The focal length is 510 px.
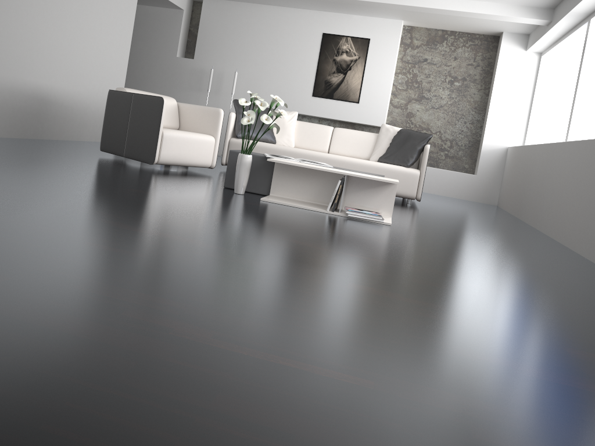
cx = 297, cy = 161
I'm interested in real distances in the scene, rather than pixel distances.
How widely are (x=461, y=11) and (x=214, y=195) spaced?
423cm

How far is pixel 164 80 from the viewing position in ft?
28.1

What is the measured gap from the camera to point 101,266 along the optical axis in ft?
5.38

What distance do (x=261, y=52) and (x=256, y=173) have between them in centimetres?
449

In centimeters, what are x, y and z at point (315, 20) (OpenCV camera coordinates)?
(29, -221, 800)

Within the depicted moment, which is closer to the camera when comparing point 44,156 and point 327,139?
point 44,156

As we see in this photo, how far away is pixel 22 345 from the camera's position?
105 cm

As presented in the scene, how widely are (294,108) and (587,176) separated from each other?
15.9 feet

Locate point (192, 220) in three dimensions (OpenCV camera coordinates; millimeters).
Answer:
(-538, 303, 2608)

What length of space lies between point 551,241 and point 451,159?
144 inches

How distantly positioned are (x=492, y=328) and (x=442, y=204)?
454cm

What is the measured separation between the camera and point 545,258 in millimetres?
3318

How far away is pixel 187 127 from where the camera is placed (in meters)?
5.34

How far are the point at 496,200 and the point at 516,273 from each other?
16.7ft

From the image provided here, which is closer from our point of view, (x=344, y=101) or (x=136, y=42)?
(x=344, y=101)

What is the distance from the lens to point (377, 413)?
101 cm

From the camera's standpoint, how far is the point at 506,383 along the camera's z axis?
1262mm

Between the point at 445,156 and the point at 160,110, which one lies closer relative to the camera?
the point at 160,110

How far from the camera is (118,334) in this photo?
3.85 feet

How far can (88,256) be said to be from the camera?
5.62 feet

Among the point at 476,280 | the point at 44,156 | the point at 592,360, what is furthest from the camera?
the point at 44,156

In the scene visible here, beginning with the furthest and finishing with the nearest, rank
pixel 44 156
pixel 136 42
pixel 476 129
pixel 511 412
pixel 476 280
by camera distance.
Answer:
pixel 136 42, pixel 476 129, pixel 44 156, pixel 476 280, pixel 511 412

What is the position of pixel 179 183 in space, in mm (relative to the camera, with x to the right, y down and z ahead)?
(-920, 169, 4001)
